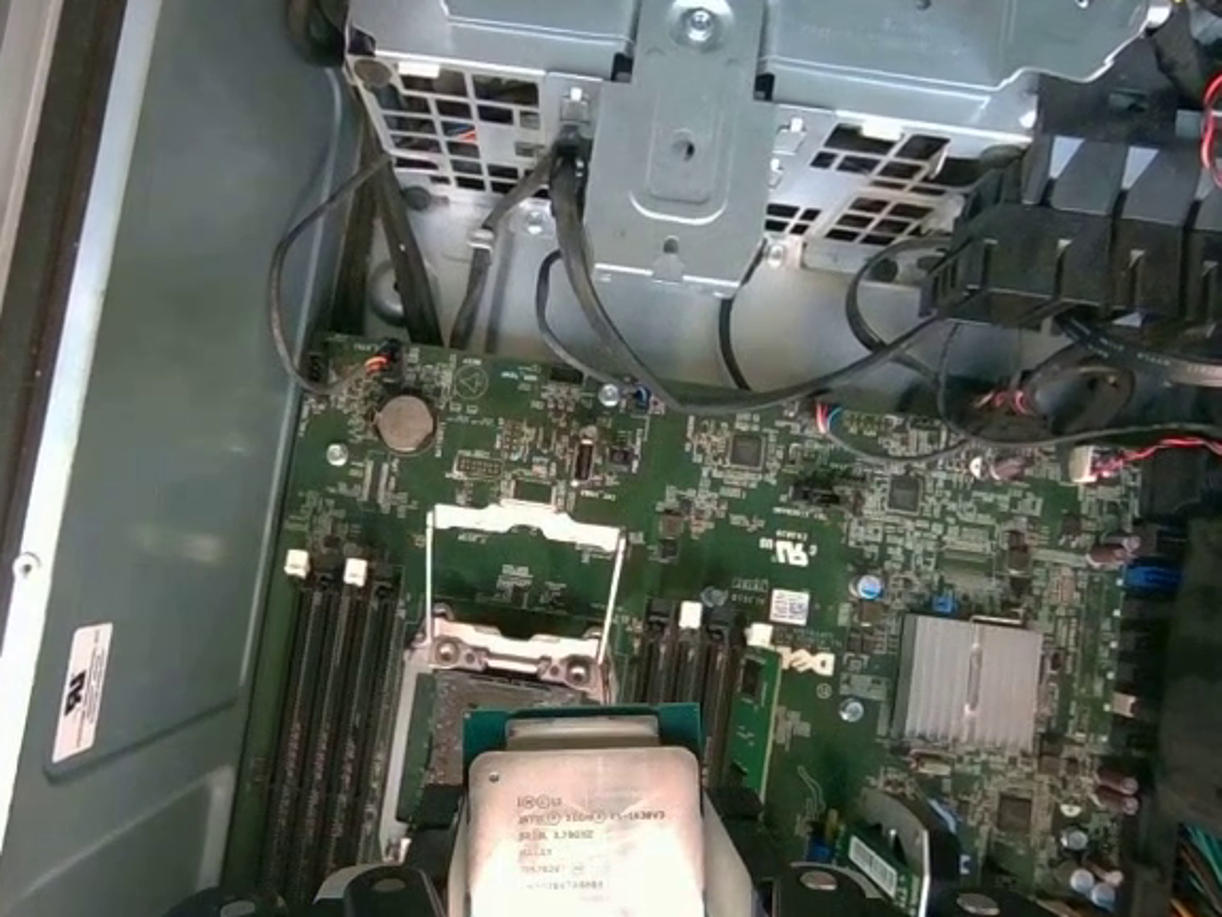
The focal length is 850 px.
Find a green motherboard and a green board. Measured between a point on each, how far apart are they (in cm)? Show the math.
Green motherboard: at (809, 589), depth ≈ 29.9 cm
Green board: at (747, 514), depth ≈ 30.2 cm
Difference in the image plane ≈ 3.4 cm
Depth difference = 30.2 - 29.9 = 0.3 cm
Straight-line distance = √(difference in the image plane² + depth difference²) = √(3.4² + 0.3²) = 3.4 cm
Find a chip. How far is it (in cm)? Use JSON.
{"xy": [747, 444], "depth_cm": 30.3}
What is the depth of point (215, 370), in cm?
24.0
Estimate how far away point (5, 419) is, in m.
0.157
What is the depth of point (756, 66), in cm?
23.0
